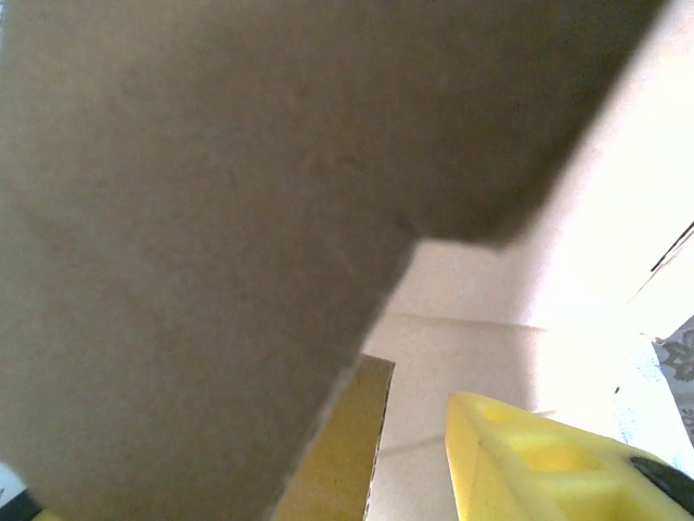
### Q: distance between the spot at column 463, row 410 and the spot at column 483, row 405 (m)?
0.005 m

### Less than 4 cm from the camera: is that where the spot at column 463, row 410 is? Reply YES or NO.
NO

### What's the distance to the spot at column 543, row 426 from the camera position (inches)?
2.9 in

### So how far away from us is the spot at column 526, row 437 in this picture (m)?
0.071 m

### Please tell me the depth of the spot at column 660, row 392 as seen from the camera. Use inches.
17.4 in

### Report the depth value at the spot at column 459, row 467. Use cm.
8.4 cm

